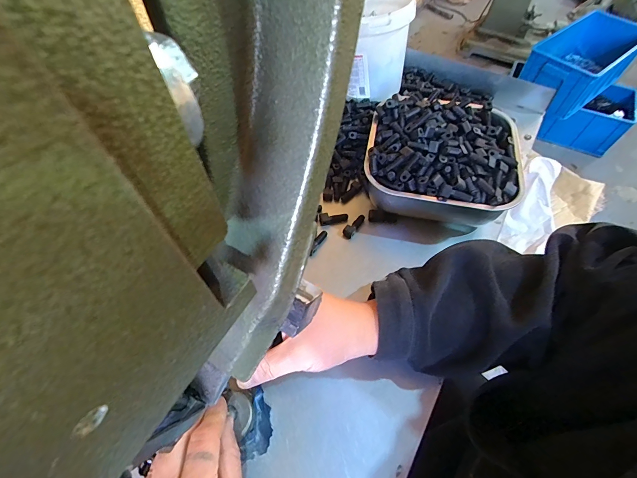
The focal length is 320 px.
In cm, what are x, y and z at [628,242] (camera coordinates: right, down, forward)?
(25.4, 0.3, 26.3)

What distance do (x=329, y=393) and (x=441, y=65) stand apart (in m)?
0.556

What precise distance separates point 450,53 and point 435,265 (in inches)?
98.99

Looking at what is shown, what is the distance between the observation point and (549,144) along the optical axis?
5.549ft

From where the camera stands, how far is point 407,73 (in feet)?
1.804

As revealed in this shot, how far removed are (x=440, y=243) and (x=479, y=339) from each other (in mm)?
153

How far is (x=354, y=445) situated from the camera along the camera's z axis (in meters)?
0.285

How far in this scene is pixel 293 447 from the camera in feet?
0.929

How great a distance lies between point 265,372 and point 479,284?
7.71 inches

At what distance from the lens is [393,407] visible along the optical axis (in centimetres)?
30.0

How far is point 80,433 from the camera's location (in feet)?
0.215

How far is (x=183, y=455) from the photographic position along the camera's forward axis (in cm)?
21.1

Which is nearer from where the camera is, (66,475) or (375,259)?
(66,475)

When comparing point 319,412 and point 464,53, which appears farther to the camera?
point 464,53

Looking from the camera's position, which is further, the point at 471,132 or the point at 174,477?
the point at 471,132

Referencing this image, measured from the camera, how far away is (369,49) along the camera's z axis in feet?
1.446

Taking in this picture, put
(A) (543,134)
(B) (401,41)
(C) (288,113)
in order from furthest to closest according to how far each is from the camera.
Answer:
(A) (543,134)
(B) (401,41)
(C) (288,113)

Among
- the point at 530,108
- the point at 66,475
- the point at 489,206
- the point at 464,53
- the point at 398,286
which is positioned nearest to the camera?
the point at 66,475

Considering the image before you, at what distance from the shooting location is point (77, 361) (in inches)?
2.22

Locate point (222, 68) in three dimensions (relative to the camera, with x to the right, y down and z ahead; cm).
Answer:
(-2.8, -4.9, 9.2)

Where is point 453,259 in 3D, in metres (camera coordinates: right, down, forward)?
(0.121, 0.018, 0.290)

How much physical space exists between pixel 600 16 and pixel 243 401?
2.184 meters

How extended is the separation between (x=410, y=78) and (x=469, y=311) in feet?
1.388
